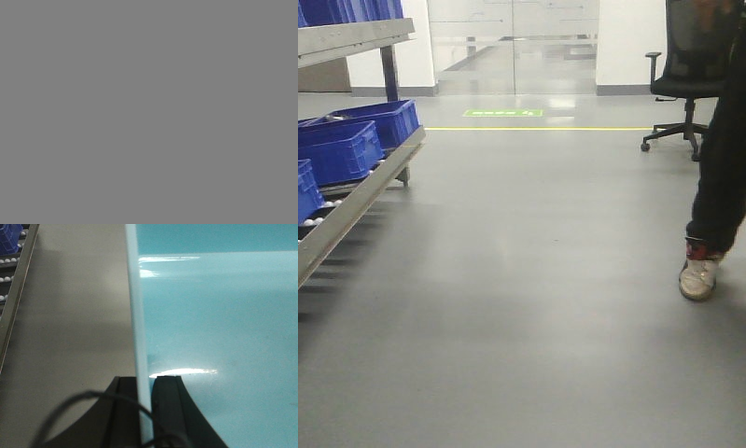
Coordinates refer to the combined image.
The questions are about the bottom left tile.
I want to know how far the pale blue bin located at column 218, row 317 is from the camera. It's about 182 millimetres away.
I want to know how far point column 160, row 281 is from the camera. It's about 187 millimetres away.
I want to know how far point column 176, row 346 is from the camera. It's about 168 millimetres away.
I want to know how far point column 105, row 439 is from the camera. It's about 68 millimetres away.
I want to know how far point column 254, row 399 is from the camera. It's about 163 millimetres away.
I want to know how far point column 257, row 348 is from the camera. It's about 179 millimetres away.
